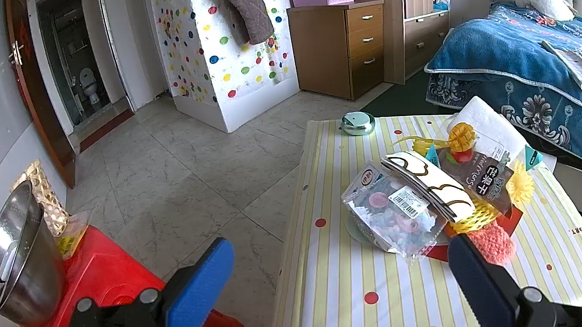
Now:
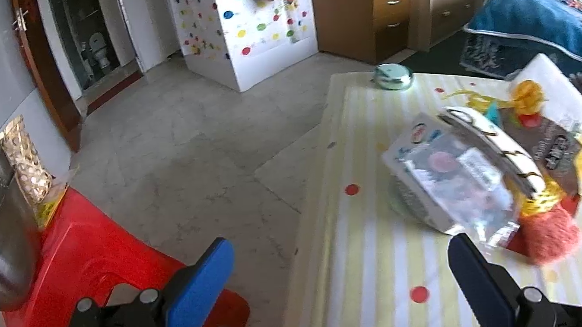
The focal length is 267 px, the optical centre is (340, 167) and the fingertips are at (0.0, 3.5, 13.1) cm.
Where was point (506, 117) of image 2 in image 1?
[444, 156]
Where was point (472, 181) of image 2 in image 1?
[400, 213]
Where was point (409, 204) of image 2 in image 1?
[363, 232]
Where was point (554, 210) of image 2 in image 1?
[488, 228]
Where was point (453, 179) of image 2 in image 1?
[385, 212]
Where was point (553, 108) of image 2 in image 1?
[485, 143]
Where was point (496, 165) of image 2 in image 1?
[424, 198]
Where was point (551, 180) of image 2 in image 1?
[485, 203]
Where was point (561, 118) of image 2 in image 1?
[492, 151]
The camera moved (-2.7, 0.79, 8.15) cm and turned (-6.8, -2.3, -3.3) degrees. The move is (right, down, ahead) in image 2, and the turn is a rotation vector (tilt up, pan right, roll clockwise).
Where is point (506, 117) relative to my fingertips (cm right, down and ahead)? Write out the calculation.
In image 1: (444, 156)
Lens distortion: too large to triangulate
Depth by eye: about 24.2 cm
Right of the camera: about 17.8 cm
Down from the camera: about -5.4 cm
From the fingertips = (right, down, depth) - fingertips = (17.8, -5.4, 24.2) - (0.0, 3.5, 13.1) = (17.8, -8.9, 11.1) cm
Between the fingers? no
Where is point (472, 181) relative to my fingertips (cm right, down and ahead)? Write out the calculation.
In image 1: (400, 213)
Lens distortion: too large to triangulate
Depth by eye: about 17.2 cm
Right of the camera: about 9.4 cm
Down from the camera: about 1.0 cm
From the fingertips = (right, down, depth) - fingertips = (9.4, 1.0, 17.2) - (0.0, 3.5, 13.1) = (9.4, -2.5, 4.1) cm
Between the fingers? no
